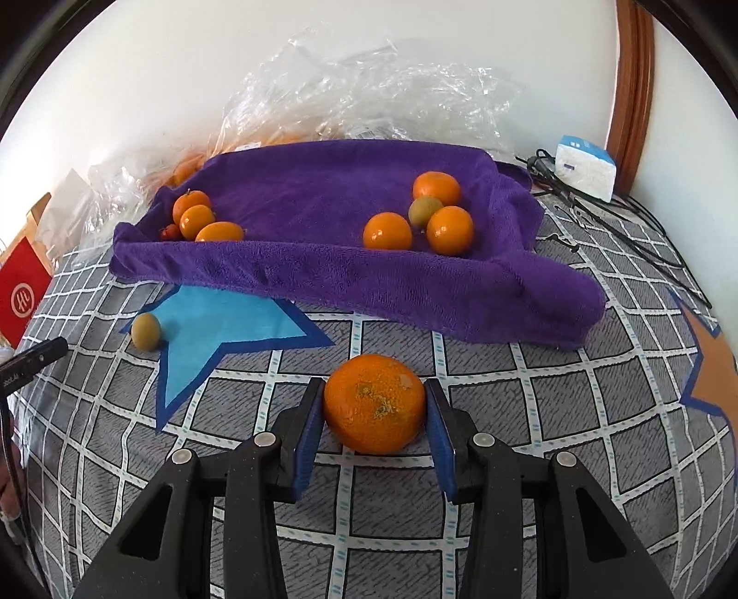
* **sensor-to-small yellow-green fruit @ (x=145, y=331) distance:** 5 in.
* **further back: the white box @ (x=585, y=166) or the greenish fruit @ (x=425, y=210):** The white box.
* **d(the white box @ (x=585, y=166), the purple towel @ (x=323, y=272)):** 14 in.
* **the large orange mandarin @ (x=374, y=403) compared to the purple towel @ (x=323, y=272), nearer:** The large orange mandarin.
